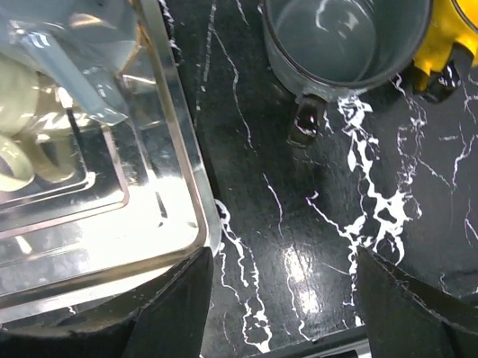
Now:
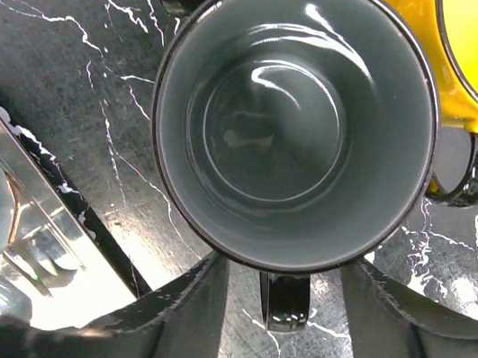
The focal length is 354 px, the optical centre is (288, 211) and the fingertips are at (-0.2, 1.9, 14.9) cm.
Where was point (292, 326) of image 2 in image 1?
[306, 138]
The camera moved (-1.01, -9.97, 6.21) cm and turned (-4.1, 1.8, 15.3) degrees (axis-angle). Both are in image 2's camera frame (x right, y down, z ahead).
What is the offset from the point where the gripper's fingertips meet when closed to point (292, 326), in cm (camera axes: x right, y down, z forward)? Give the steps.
Match in image 1: (306, 138)
Lens distortion: small
With the camera's turn undone = (306, 138) rotated by (4.1, -1.8, -15.3) degrees = (272, 111)
Disparity in y = 111 - 326 = -215 px
Pixels from centre = 111 - 211 = -100 px
Depth = (focal length * move down - pixels from centre * move ahead) / disparity = (354 * (-9.97) - (-100) * 6.21) / (-215) = (-3529.38 - (-621)) / (-215) = -2908.38 / (-215) = 13.5 cm
Right of the camera = (x - centre x) * depth / focal length = (292 - 288) * 13.5 / 354 = 0.2 cm
Down from the camera = (y - centre y) * depth / focal length = (326 - 211) * 13.5 / 354 = 4.4 cm
Offset = (right, down, depth) - fingertips = (0.2, 4.4, 13.5) - (-0.2, 1.9, 14.9) = (0.4, 2.5, -1.4) cm
Between the fingers? maybe
